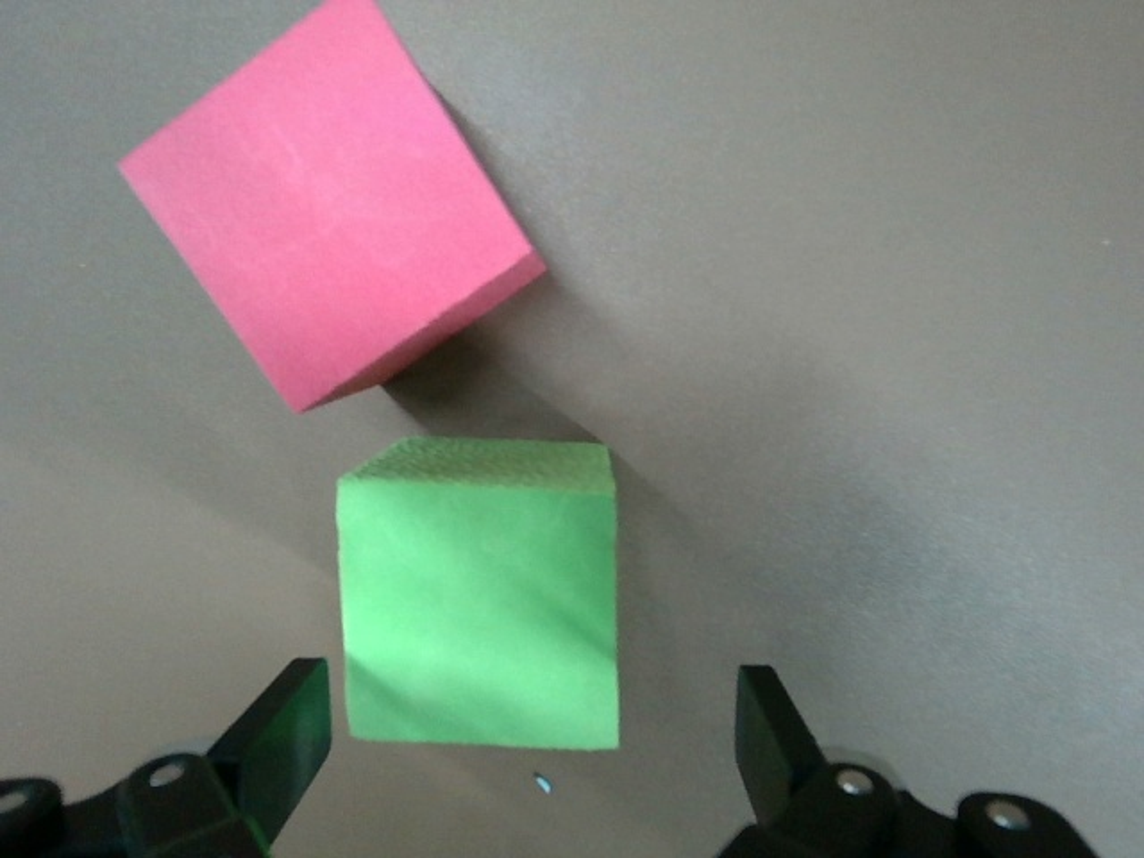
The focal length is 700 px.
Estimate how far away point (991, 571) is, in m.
0.207
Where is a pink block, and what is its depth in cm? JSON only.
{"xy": [319, 192], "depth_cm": 13.2}
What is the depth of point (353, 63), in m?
0.128
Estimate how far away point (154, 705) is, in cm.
22.0
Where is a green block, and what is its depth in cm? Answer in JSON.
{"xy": [478, 546], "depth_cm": 14.5}
